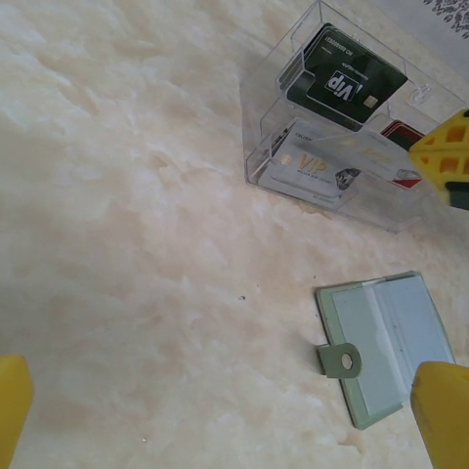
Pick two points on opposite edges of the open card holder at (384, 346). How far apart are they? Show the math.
Real span ≈ 10.2 cm
Edges: (370, 280), (406, 402)
Span in pixels = √((406 − 370)² + (402 − 280)²) = 127 px
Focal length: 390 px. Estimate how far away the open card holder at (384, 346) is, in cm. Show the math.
Distance = focal length × real span / span in pixels = 390 × 10.2 / 127 = 31.3 cm
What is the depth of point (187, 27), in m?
0.334
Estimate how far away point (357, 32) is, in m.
0.531
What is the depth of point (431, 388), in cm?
8.7
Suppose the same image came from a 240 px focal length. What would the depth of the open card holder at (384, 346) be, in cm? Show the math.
Distance = focal length × real span / span in pixels = 240 × 10.2 / 127 = 19.3 cm
